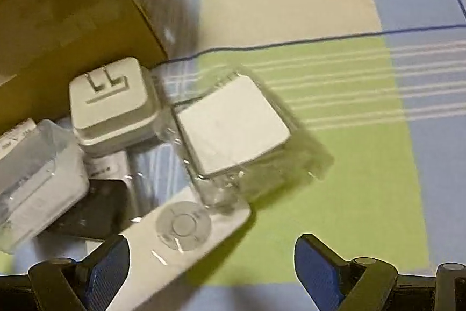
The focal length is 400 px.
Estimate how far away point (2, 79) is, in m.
0.259
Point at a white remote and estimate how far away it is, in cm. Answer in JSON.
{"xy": [180, 230], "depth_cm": 22.3}
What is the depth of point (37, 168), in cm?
26.8
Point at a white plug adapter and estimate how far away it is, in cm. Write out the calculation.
Location: (115, 104)
Opposite edges: (72, 123), (155, 90)
Size in pixels = √((155 − 72)² + (123 − 90)²) = 89 px
Physical size ≈ 6.1 cm
Depth = focal length × physical size / size in pixels = 400 × 6.1 / 89 = 27.4 cm
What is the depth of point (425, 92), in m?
0.241
